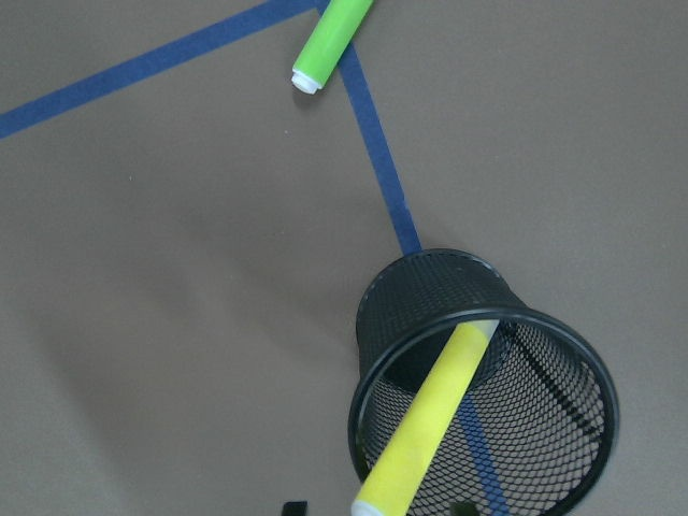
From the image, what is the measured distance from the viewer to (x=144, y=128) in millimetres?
235

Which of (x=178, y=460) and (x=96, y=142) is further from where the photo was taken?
(x=178, y=460)

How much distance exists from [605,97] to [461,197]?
79 millimetres

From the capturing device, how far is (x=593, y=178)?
239mm

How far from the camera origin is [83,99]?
0.762 ft

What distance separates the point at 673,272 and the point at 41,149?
31.6 cm

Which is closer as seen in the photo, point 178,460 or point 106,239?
point 106,239

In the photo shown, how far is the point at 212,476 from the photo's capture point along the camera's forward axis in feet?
0.93

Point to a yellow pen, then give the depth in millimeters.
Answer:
(434, 414), 175 millimeters

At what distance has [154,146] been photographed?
23.7cm

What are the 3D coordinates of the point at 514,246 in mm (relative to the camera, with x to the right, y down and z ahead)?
(85, -7, 248)

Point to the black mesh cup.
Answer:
[430, 286]

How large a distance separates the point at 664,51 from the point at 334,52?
149 mm

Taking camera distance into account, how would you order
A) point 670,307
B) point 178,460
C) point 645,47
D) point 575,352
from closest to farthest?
point 575,352 < point 645,47 < point 670,307 < point 178,460

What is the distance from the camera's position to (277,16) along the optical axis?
8.79 inches

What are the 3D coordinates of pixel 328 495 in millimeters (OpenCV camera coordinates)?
(-9, 134, 285)

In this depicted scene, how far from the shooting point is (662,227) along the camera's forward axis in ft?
0.80

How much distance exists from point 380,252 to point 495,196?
62 mm

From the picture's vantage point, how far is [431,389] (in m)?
0.18
